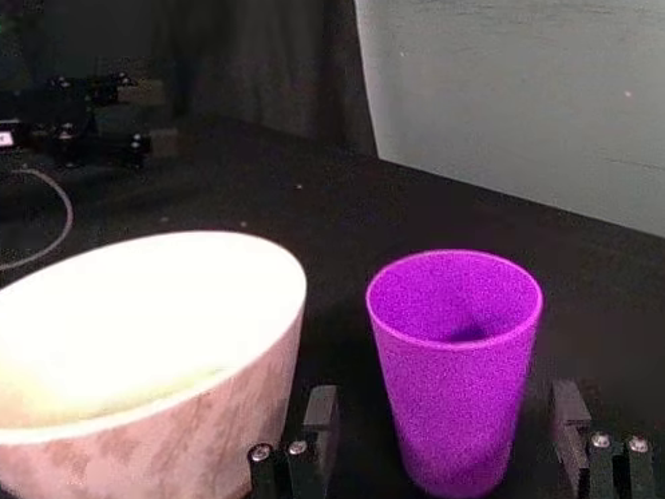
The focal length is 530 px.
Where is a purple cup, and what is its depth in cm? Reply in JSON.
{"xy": [454, 313], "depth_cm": 23.1}
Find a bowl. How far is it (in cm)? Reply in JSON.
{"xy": [138, 359], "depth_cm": 25.8}
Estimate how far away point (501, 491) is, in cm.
22.7
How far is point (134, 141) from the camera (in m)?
0.359
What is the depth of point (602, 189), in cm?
74.8
